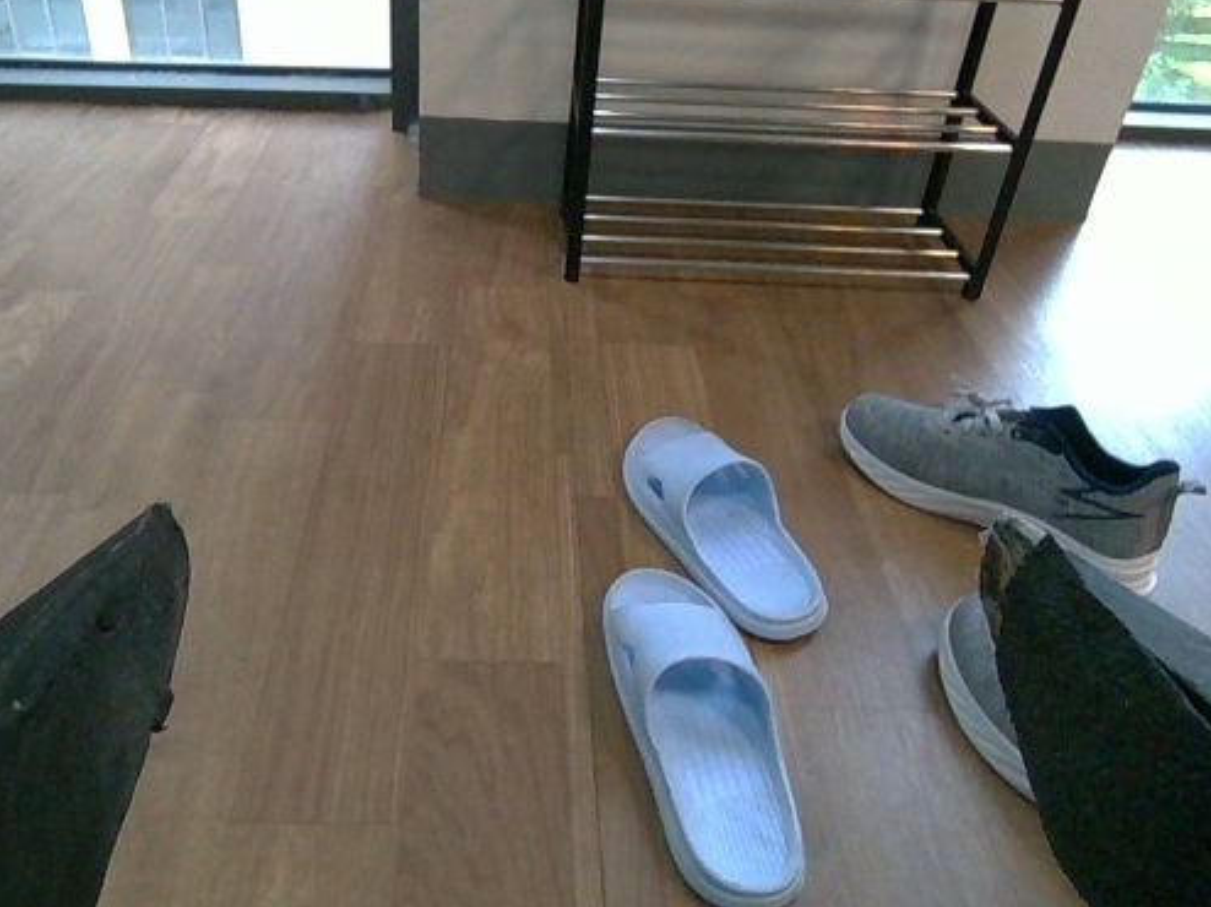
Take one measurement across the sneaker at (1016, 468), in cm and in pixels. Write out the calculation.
Actual size ≈ 10.2 cm
Opposite edges: (997, 519), (1040, 407)
Size in pixels = √((1040 - 997)² + (519 - 407)²) = 120 px
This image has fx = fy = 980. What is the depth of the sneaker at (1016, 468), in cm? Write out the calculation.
Depth = focal length × actual size / size in pixels = 980 × 10.2 / 120 = 83.3 cm
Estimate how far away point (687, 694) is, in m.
0.640
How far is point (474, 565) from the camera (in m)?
0.769
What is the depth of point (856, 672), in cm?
69.3
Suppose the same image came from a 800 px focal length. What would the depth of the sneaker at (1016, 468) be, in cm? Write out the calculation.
Depth = focal length × actual size / size in pixels = 800 × 10.2 / 120 = 68.0 cm
